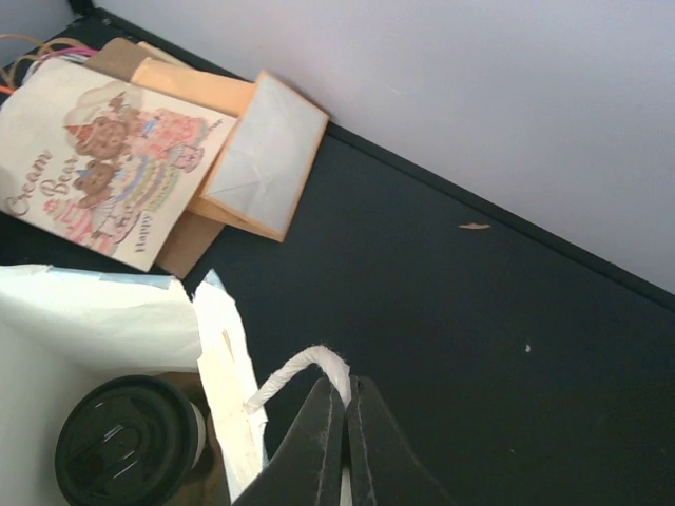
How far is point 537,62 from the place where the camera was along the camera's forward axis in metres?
0.39

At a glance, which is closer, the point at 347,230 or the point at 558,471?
the point at 558,471

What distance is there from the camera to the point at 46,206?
465mm

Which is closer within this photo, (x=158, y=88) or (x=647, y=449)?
(x=647, y=449)

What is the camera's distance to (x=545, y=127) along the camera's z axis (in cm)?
44.3

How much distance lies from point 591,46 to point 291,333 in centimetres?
39.3

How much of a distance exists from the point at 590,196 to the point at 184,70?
21.58 inches

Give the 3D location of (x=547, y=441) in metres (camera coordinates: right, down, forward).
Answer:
(0.220, 0.191, 0.418)

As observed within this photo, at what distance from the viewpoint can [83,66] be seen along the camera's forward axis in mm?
532

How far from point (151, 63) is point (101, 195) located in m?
0.22

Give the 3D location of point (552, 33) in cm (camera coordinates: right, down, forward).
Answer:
(19.7, -19.9, 36.8)

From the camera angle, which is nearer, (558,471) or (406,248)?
(558,471)

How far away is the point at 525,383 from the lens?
44.4cm

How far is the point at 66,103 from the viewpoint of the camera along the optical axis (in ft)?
1.67

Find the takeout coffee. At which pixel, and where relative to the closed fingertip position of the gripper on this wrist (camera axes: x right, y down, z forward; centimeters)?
(123, 443), offset (-13.6, 8.7, 16.4)

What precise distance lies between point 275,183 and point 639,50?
0.38 m

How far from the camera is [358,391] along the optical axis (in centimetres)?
8.1

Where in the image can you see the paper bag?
(83, 316)

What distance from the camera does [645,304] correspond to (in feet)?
1.66
